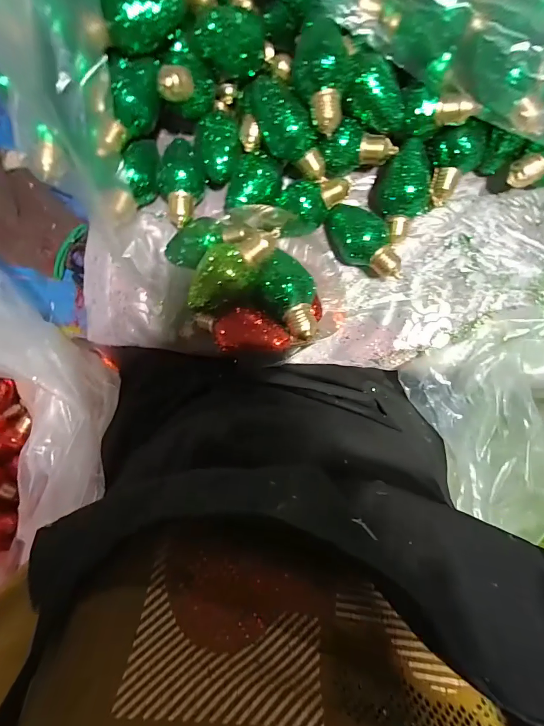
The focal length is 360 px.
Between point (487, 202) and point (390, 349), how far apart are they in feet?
0.639

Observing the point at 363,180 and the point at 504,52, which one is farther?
the point at 363,180

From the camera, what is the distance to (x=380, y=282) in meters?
0.409

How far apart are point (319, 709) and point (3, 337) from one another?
17.73 inches

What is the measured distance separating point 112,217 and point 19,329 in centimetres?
15.9

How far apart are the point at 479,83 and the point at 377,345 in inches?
10.18

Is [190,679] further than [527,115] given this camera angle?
No

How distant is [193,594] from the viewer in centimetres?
14.8

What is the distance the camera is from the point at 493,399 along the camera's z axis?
1.200ft

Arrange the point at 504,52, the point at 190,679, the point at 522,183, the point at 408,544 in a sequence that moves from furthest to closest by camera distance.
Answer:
the point at 522,183, the point at 504,52, the point at 408,544, the point at 190,679

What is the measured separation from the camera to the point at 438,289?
40.9 centimetres

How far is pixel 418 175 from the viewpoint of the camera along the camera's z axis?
367mm

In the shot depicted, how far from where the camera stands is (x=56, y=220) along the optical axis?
41.9 centimetres

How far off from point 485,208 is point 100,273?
1.440ft

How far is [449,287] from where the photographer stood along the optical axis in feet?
1.339

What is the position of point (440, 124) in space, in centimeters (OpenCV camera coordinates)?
(16.4, -23.3, 35.5)

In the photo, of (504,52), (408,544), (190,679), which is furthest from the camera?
(504,52)

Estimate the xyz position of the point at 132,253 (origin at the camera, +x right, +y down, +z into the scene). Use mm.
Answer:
(-134, -105, 349)

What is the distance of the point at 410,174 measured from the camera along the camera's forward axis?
36.8cm

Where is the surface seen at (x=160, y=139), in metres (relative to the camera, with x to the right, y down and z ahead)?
(-0.129, -0.259, 0.423)

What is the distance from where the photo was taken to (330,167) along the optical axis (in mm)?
388

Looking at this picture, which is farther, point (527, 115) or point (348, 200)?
point (348, 200)

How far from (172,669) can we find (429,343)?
14.85 inches
